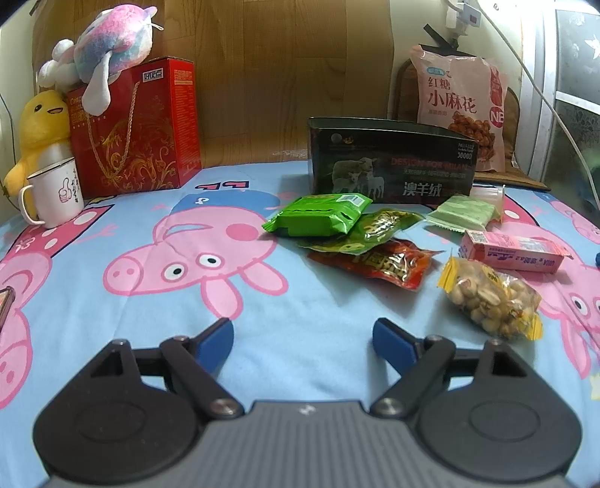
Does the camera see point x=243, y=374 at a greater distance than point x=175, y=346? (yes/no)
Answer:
Yes.
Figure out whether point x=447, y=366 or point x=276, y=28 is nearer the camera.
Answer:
point x=447, y=366
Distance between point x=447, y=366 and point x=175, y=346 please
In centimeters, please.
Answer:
10
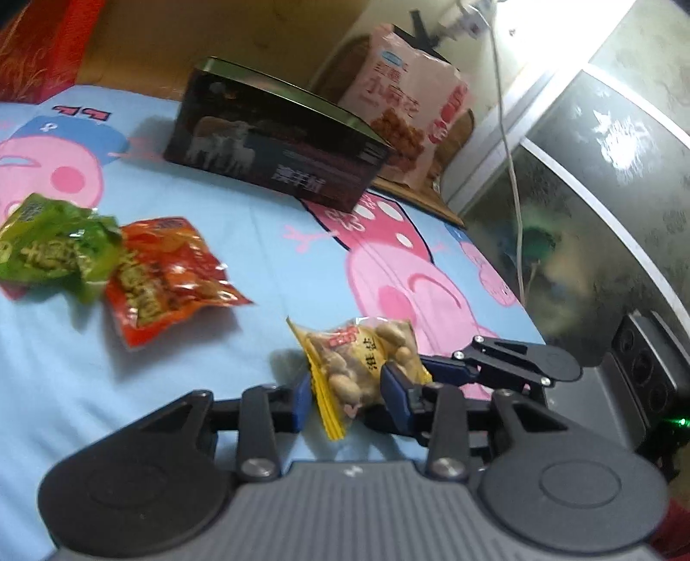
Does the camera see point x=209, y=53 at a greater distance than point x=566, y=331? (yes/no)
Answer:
No.
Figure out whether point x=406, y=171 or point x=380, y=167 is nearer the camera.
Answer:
point x=380, y=167
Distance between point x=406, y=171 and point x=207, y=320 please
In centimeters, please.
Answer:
45
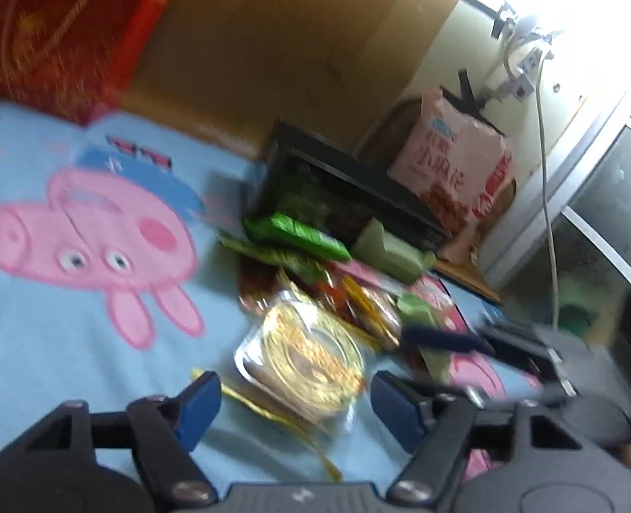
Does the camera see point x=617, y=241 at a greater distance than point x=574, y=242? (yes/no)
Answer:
No.
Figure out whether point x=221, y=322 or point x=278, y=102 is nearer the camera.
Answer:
point x=221, y=322
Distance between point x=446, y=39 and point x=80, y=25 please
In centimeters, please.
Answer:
50
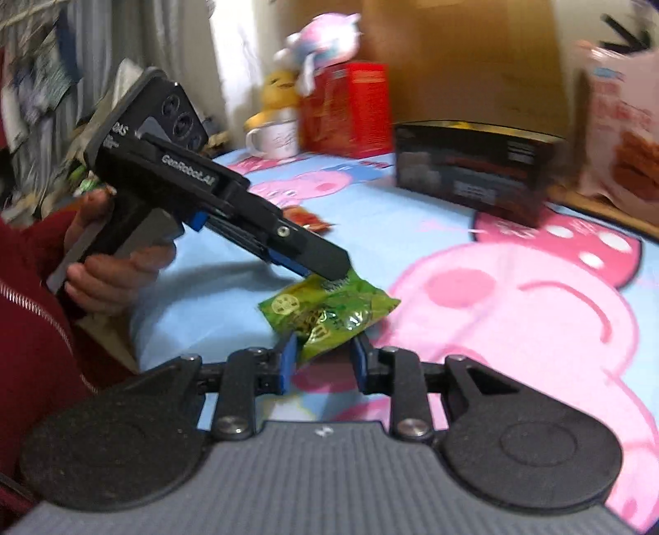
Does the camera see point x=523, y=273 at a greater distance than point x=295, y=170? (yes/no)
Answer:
No.
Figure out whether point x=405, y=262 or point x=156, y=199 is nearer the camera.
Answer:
point x=156, y=199
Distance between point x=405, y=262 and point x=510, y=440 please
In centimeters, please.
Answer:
19
